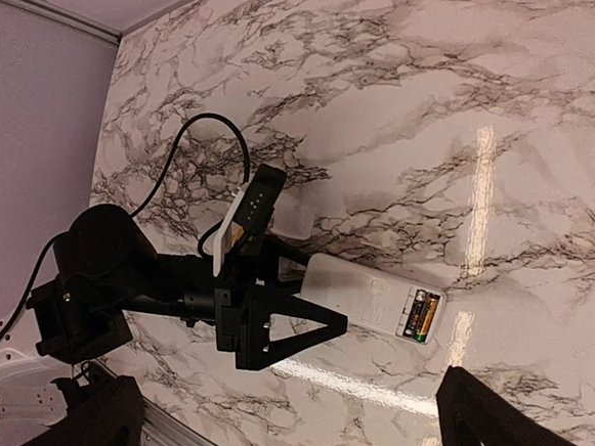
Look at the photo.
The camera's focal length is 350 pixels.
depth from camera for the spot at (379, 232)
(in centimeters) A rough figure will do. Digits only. 33
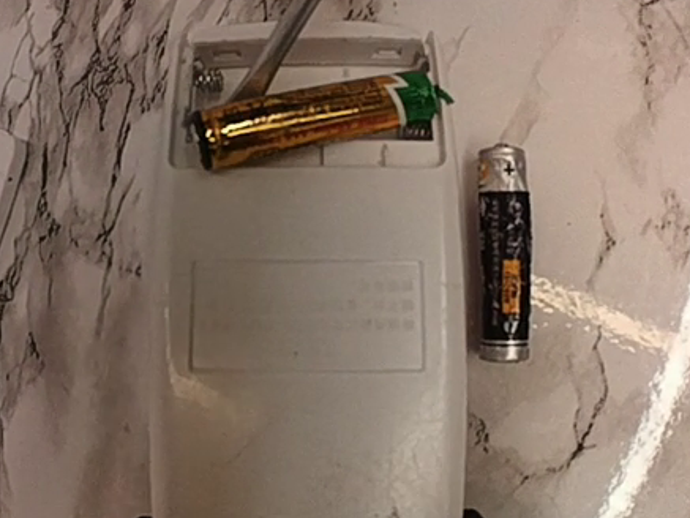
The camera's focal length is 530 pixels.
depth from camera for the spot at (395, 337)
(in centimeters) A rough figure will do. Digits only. 8
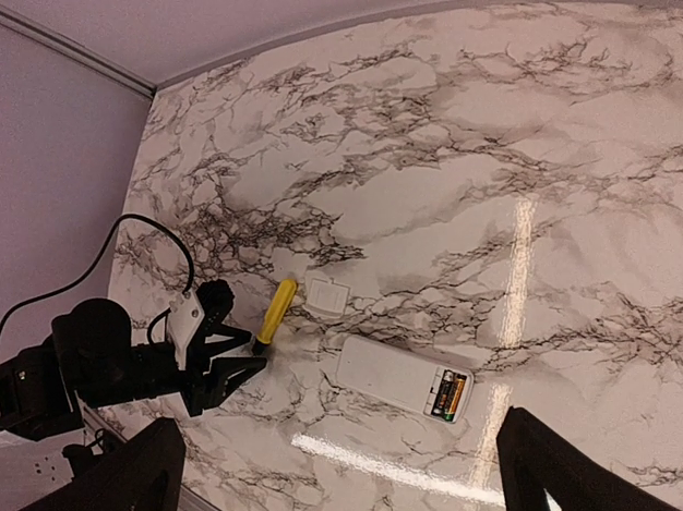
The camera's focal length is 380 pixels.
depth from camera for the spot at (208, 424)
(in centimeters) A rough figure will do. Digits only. 47
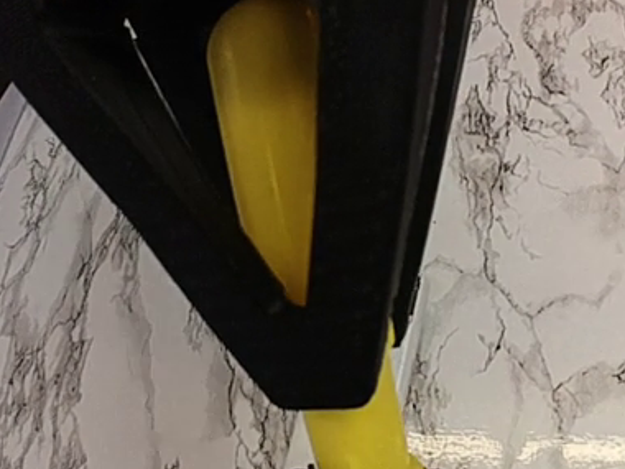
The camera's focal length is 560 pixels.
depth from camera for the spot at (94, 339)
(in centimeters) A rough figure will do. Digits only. 39
